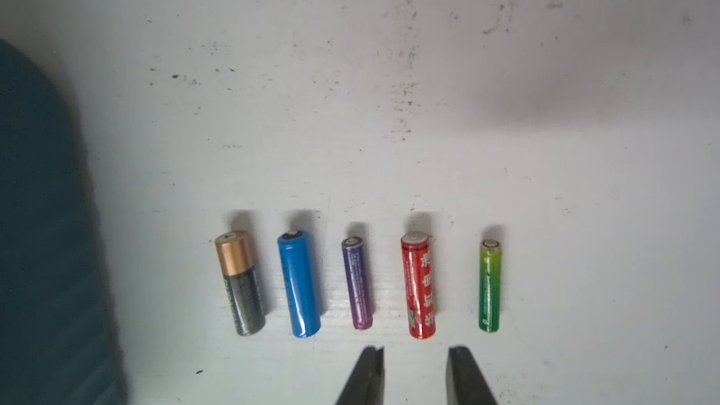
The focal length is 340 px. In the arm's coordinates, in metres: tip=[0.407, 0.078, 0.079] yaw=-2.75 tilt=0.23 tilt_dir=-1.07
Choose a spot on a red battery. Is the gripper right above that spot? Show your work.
Red battery: at (414, 243)
Spot straight below the gripper: (411, 260)
Error right in the picture ~ 0.001 m
Error up in the picture ~ 0.007 m
Picture right, in the arm's axes = (cos(yaw), sin(yaw)) = (cos(-2.75), sin(-2.75)) = (-0.924, -0.382)
Picture up, in the arm's axes = (-sin(yaw), cos(yaw)) = (0.382, -0.924)
Move = error right * picture right + error up * picture up = 0.001 * (-0.924, -0.382) + 0.007 * (0.382, -0.924) = (0.002, -0.007) m
Goal = tip + move = (0.407, 0.078) + (0.002, -0.007) = (0.409, 0.071) m
Length of the move = sqrt(0.002**2 + (-0.007)**2) = 0.007 m
Lined up (within 0.02 m)? 0.007 < 0.02, so yes
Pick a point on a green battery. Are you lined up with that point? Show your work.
Green battery: at (491, 252)
Spot straight below the gripper: (411, 260)
Error right in the picture ~ 0.037 m
Error up in the picture ~ 0.003 m
Picture right, in the arm's axes = (cos(yaw), sin(yaw)) = (cos(-2.75), sin(-2.75)) = (-0.924, -0.382)
Picture up, in the arm's axes = (-sin(yaw), cos(yaw)) = (0.382, -0.924)
Move = error right * picture right + error up * picture up = 0.037 * (-0.924, -0.382) + 0.003 * (0.382, -0.924) = (-0.033, -0.017) m
Goal = tip + move = (0.407, 0.078) + (-0.033, -0.017) = (0.374, 0.061) m
Length of the move = sqrt((-0.033)**2 + (-0.017)**2) = 0.037 m
Lined up (within 0.02 m)? 0.037 >= 0.02, so no
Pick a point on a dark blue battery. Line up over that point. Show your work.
Dark blue battery: at (294, 241)
Spot straight below the gripper: (411, 260)
Error right in the picture ~ -0.054 m
Error up in the picture ~ 0.007 m
Picture right, in the arm's axes = (cos(yaw), sin(yaw)) = (cos(-2.75), sin(-2.75)) = (-0.924, -0.382)
Picture up, in the arm's axes = (-sin(yaw), cos(yaw)) = (0.382, -0.924)
Move = error right * picture right + error up * picture up = -0.054 * (-0.924, -0.382) + 0.007 * (0.382, -0.924) = (0.053, 0.014) m
Goal = tip + move = (0.407, 0.078) + (0.053, 0.014) = (0.460, 0.092) m
Length of the move = sqrt(0.053**2 + 0.014**2) = 0.055 m
Lined up before moving (within 0.02 m)? 0.055 >= 0.02, so no
